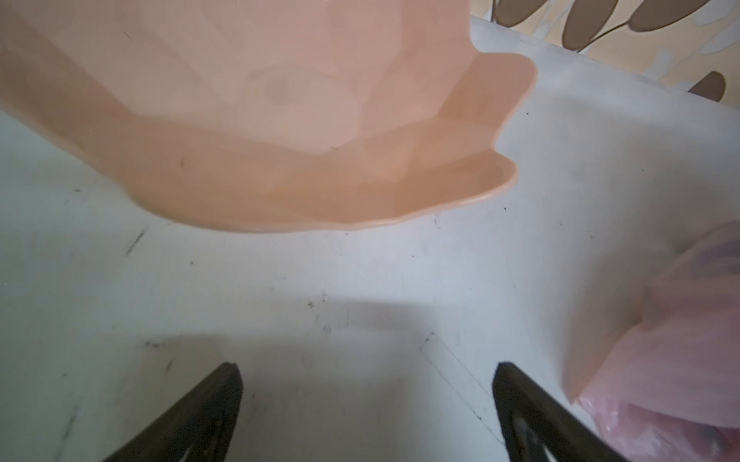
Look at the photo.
the peach-pink petal-edged dish near (260, 114) separation from fingertips = 6 inches
